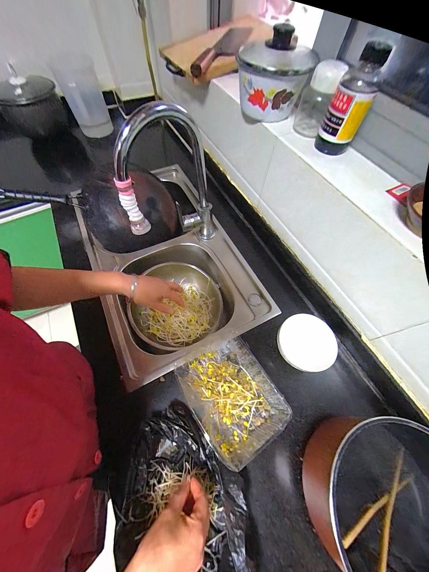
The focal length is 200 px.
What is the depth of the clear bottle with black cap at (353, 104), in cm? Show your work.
Opposite edges: (381, 41), (324, 154)
Actual size ~ 22.7 cm
Size in pixels = sqrt((381 - 324)**2 + (154 - 41)**2) = 127 px
Depth = focal length * actual size / size in pixels = 200 * 22.7 / 127 = 35.7 cm
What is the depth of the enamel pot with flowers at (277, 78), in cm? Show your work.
Opposite edges: (277, 23), (277, 122)
Actual size ~ 21.4 cm
Size in pixels = 122 - 23 = 99 px
Depth = focal length * actual size / size in pixels = 200 * 21.4 / 99 = 43.2 cm
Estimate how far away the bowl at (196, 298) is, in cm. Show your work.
Opposite edges: (126, 306), (223, 306)
Actual size ~ 31.2 cm
Size in pixels = 223 - 126 = 97 px
Depth = focal length * actual size / size in pixels = 200 * 31.2 / 97 = 64.3 cm
